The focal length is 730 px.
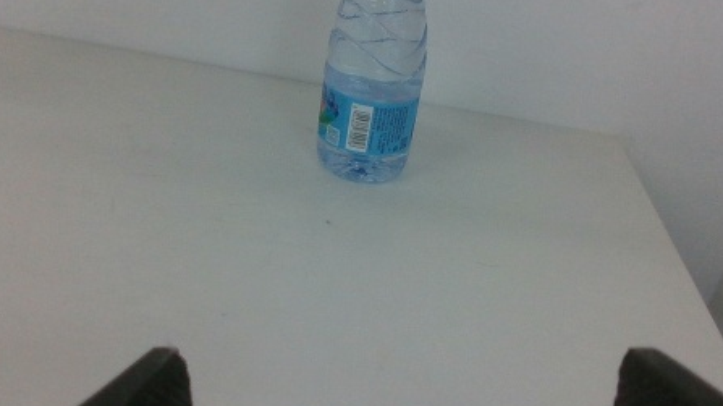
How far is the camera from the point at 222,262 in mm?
399

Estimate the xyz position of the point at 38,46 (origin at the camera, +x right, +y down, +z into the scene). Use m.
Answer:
(-0.265, -0.129, 0.605)

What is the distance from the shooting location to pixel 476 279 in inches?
16.74

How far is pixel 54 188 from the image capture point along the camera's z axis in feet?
1.427

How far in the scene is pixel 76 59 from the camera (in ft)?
1.960

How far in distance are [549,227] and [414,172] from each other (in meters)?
0.103

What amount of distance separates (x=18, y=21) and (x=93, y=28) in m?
0.063

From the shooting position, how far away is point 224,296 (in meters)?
0.375

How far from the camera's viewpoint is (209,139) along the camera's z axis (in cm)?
52.0

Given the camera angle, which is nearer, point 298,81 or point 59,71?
point 59,71

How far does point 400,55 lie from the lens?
0.453 metres

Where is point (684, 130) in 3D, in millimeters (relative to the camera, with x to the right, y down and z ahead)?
(285, -64, 645)

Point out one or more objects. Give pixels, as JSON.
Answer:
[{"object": "water bottle", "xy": [372, 54]}]

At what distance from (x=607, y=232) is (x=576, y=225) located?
2.1cm

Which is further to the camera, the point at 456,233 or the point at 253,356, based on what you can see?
the point at 456,233

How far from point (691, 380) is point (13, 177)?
1.382 feet

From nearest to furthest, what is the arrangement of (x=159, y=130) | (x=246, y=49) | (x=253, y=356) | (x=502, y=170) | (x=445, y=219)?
1. (x=253, y=356)
2. (x=445, y=219)
3. (x=159, y=130)
4. (x=502, y=170)
5. (x=246, y=49)

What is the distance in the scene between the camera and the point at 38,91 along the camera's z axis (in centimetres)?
53.5
